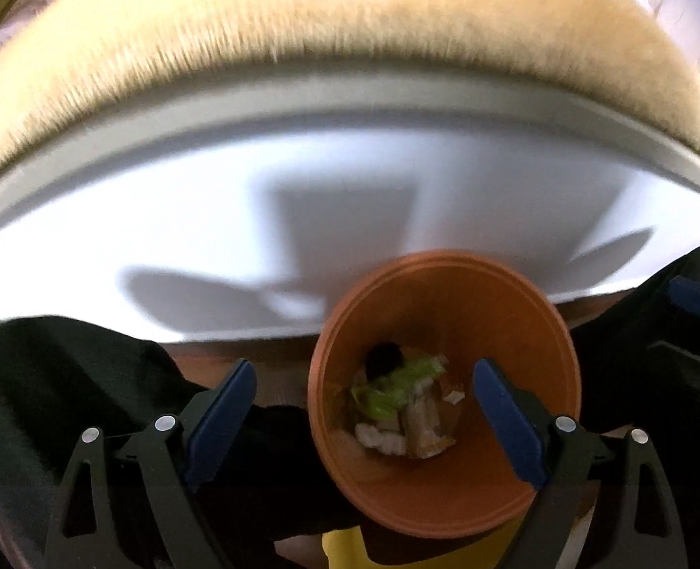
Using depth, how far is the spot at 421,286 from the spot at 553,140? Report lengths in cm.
They're about 18.5 centimeters apart.
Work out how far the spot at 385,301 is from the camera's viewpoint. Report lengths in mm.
It's 291 millimeters away.
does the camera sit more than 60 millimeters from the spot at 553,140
yes
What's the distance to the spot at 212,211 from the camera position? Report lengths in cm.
Around 17.5 centimeters.
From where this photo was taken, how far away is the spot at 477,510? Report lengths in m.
Roughly 0.184 meters from the viewpoint.
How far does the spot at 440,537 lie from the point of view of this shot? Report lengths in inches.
Looks like 6.1 inches.
